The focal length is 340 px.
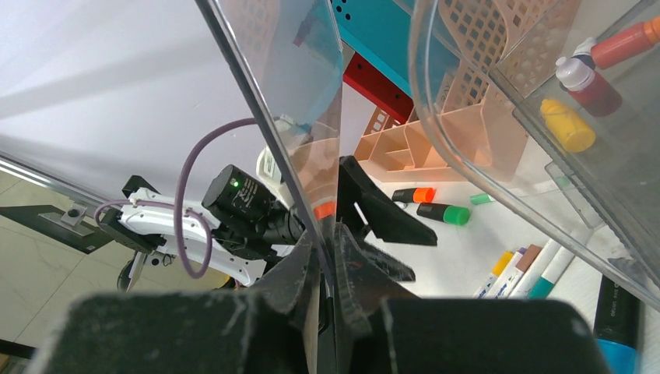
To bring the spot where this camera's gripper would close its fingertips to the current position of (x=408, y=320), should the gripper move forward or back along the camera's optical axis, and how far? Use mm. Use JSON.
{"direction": "back", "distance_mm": 118}

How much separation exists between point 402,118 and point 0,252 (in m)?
2.11

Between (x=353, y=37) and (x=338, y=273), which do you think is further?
(x=353, y=37)

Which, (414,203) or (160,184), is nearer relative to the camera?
(414,203)

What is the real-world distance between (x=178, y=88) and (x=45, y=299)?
1678 millimetres

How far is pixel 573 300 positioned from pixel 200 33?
782mm

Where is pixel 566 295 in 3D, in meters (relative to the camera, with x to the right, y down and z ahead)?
(0.223, 0.100, 0.315)

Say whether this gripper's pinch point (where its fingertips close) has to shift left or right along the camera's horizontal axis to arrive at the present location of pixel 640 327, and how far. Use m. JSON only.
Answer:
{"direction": "right", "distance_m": 0.244}

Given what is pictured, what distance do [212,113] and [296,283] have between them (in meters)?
0.81

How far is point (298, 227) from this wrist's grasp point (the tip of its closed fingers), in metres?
0.20

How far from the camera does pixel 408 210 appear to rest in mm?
599

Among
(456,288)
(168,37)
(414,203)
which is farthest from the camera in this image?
(168,37)

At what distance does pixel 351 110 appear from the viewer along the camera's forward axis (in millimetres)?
851

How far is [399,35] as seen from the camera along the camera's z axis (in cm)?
46.1

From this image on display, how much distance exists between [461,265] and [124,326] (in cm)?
45.7

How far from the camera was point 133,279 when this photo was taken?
0.57m

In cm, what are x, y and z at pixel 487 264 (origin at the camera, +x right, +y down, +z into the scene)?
(19.1, 9.0, 40.6)

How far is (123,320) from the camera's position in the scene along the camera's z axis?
1.24 inches

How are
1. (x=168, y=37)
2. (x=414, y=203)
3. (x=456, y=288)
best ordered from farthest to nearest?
(x=168, y=37), (x=414, y=203), (x=456, y=288)

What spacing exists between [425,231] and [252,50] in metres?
0.28

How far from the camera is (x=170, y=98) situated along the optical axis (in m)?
0.78

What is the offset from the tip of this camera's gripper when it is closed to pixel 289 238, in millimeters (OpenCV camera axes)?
(-42, 34, 213)

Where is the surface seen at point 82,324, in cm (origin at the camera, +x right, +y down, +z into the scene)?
(-2.3, 1.3, 3.1)

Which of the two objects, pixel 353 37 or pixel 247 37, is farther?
pixel 353 37

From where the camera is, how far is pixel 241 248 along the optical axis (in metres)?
0.41

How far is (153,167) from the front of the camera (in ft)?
2.84

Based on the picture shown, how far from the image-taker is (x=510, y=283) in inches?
14.11
